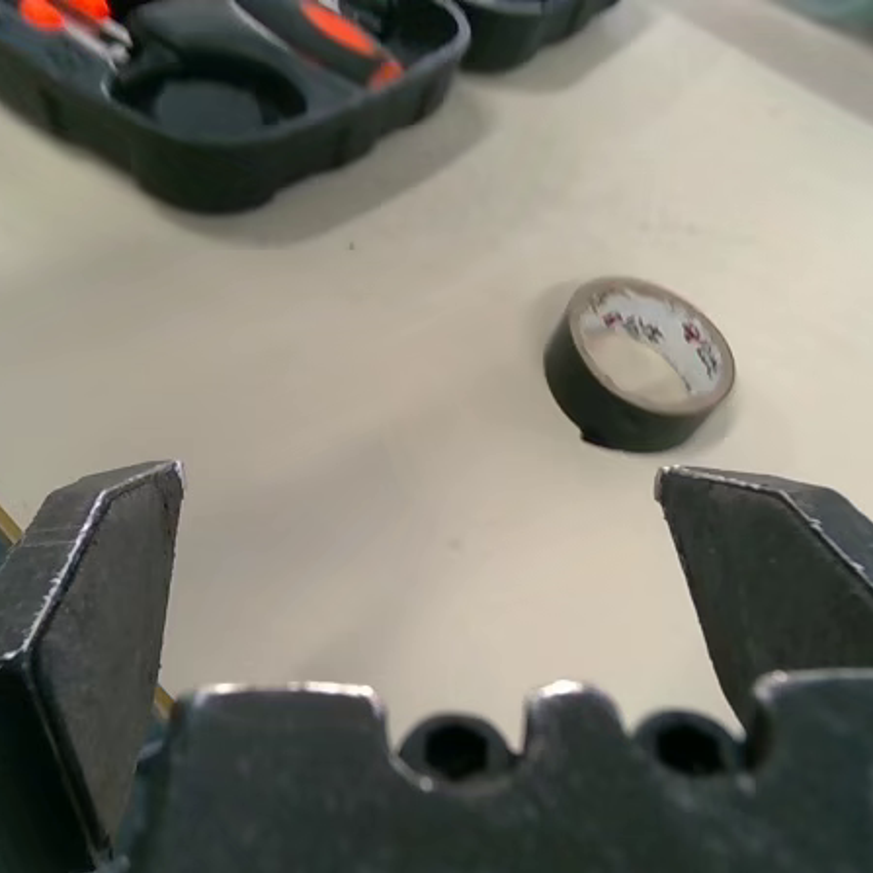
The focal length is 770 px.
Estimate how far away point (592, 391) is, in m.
0.199
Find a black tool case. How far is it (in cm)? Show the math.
Pixel: (317, 122)
Edges: (12, 106), (436, 106)
Size in the image = 436 - 12 = 424 px
True size: about 14.0 cm
Distance from the camera = focal length * true size / size in the image = 770 * 14.0 / 424 = 25.4 cm
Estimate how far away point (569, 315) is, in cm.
21.0
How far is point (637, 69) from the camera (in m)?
0.311
